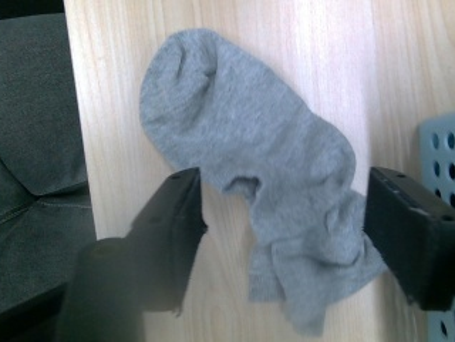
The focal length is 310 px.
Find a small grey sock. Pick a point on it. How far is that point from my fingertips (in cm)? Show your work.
Where the fingertips would meet: pixel (281, 188), depth ≈ 11.2 cm
Small grey sock: pixel (229, 123), depth ≈ 18.5 cm
Forward = object depth - fingertip depth = 18.5 - 11.2 = 7.3 cm
Right of the fingertips ≈ -2.5 cm
Down from the fingertips ≈ -3.5 cm
Straight-line distance = √(forward² + right² + down²) = √(7.3² + (-2.5)² + (-3.5)²) = 8.5 cm
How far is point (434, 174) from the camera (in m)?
0.17
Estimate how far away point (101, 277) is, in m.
0.06
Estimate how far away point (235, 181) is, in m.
0.19
